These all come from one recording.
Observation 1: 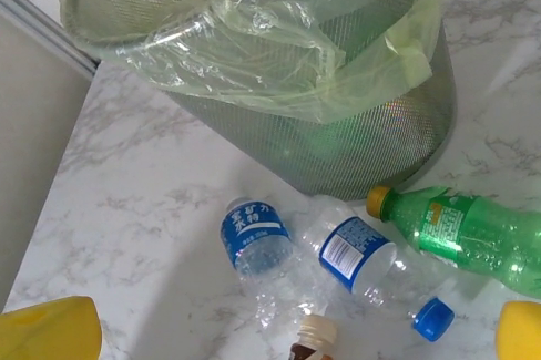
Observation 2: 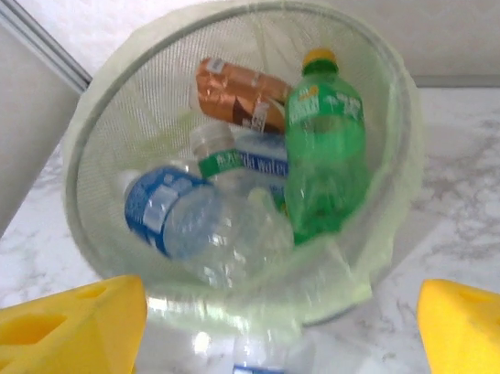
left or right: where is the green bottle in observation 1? Right.
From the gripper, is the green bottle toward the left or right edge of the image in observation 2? Right.
